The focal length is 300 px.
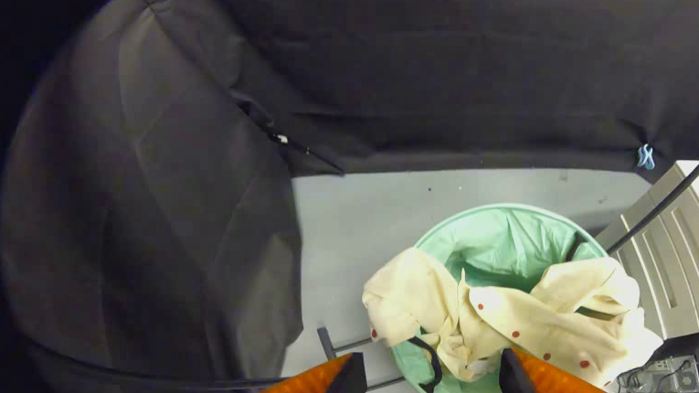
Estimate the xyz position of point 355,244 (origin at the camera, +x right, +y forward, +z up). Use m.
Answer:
(0.019, 0.964, -0.180)

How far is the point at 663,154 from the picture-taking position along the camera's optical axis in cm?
70.2

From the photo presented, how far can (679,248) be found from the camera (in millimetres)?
278

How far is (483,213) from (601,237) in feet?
1.552

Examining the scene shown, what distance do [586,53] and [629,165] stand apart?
0.744 metres

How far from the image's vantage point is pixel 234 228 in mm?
789

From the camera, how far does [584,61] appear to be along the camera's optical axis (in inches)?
21.33

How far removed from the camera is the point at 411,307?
1.397 ft

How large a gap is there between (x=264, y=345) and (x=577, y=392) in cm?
89.0

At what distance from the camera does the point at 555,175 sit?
950 millimetres

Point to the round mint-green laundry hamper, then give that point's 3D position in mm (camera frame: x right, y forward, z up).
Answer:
(507, 233), at (290, 479, -74)

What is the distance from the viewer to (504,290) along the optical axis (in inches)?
17.45

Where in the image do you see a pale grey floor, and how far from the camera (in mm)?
[361, 219], 1019 mm

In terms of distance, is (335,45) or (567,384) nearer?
(567,384)

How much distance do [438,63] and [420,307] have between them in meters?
0.676

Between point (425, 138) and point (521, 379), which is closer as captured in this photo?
point (521, 379)

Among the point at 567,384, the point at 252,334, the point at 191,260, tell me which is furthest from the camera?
the point at 252,334

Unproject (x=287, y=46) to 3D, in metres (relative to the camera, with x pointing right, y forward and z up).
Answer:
(-0.197, 0.683, 0.455)

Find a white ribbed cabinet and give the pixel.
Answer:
[689, 256]

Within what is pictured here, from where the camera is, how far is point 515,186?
955 mm
